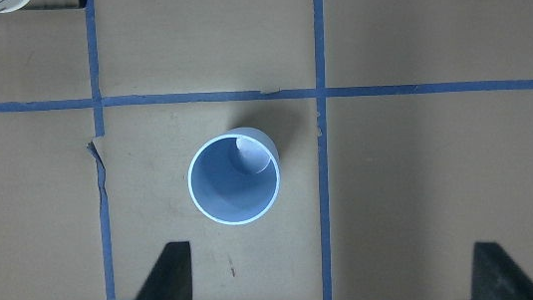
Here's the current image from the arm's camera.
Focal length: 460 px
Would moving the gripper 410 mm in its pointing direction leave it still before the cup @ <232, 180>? no
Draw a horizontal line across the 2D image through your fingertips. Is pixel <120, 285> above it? no
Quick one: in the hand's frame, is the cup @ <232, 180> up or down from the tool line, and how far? down: 72 mm
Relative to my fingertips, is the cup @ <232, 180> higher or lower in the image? higher
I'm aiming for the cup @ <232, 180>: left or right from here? left
